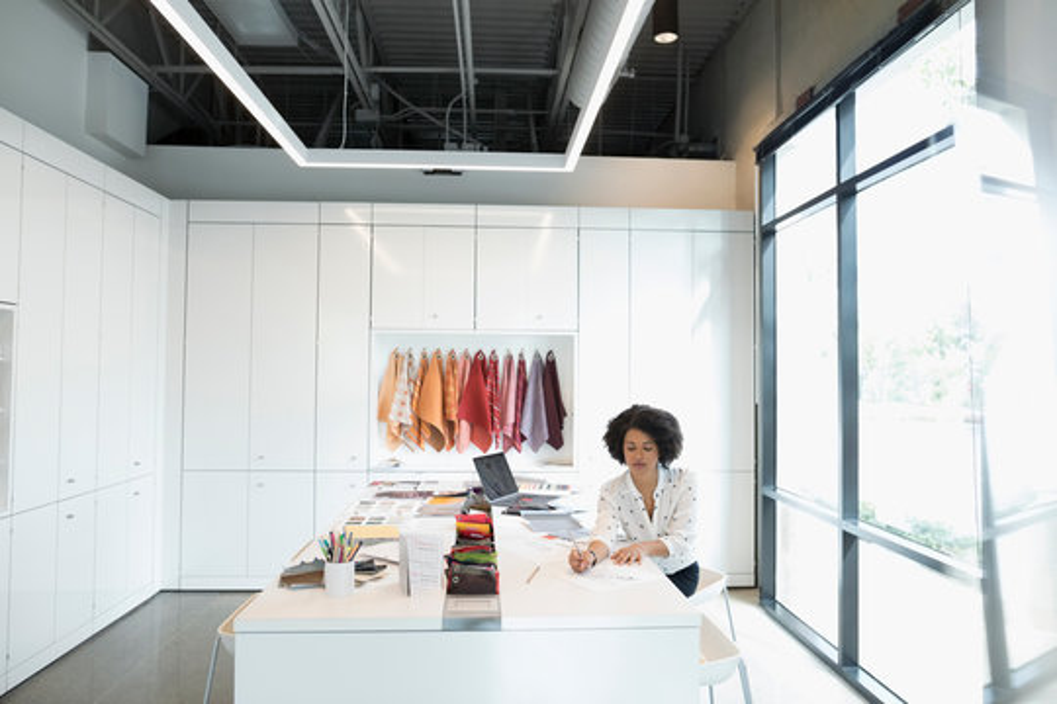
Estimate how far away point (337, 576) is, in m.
2.26
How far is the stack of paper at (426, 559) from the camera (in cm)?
228.9
